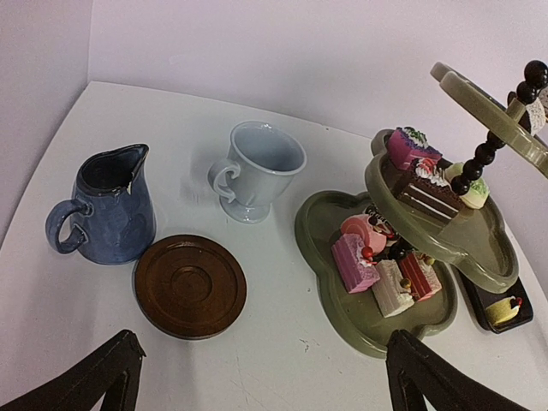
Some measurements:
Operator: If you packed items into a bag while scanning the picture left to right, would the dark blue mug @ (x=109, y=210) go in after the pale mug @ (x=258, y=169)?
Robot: no
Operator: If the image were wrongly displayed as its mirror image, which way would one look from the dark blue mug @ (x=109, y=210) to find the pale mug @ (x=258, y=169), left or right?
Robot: left
